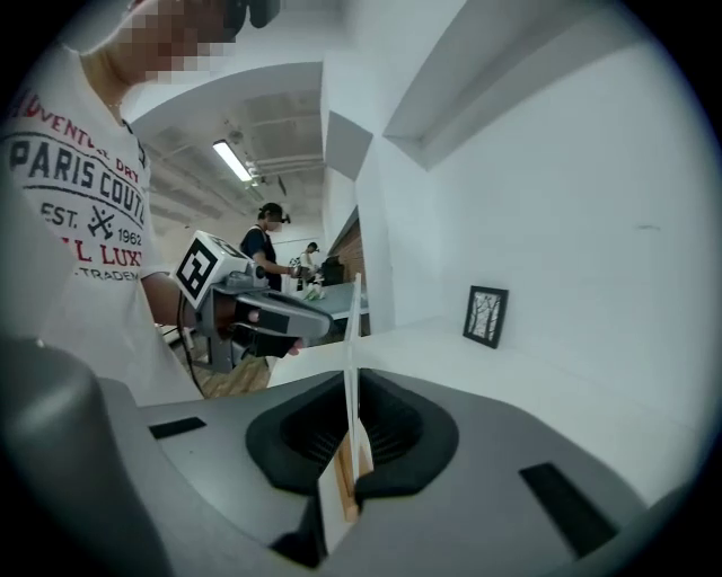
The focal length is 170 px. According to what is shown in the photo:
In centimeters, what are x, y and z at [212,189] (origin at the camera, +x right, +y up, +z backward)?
(-300.3, 198.6, -258.7)

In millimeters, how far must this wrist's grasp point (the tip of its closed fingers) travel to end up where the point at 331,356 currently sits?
390

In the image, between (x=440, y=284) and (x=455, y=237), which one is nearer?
(x=455, y=237)

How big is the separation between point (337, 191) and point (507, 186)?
1756mm

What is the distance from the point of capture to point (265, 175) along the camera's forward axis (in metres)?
2.411

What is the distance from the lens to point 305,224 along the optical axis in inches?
164.75

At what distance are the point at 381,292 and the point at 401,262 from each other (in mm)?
189

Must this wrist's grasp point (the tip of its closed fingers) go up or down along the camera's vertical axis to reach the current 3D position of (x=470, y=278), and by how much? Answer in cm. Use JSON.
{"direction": "up", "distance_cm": 7.7}

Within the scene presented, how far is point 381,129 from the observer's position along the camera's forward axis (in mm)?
495

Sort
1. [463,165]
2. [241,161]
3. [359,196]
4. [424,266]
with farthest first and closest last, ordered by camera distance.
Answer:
1. [241,161]
2. [359,196]
3. [424,266]
4. [463,165]

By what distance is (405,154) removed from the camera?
0.535 meters

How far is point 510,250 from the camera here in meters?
0.325

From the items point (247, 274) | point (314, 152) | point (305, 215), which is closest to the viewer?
point (247, 274)

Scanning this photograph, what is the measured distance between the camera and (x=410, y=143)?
1.742 feet

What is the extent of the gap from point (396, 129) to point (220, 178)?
368.0cm

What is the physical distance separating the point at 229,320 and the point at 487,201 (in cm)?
57.6

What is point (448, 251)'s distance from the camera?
0.545m

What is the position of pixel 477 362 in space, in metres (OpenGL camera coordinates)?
(0.273, -0.175, -0.332)

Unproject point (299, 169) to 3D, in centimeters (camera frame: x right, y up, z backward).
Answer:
(-101.5, 198.7, -248.9)

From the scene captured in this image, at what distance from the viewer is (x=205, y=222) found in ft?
10.339

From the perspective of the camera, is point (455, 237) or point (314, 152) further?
point (314, 152)

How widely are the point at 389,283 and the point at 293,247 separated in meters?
4.150

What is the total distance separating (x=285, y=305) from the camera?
7.09 inches

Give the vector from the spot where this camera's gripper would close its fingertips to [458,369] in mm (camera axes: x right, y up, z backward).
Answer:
(227, -130, -222)

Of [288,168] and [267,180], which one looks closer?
[288,168]

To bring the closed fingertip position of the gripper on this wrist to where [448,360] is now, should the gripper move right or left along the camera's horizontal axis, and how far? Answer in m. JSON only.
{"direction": "right", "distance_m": 0.221}

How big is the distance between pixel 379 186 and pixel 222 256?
0.571 m
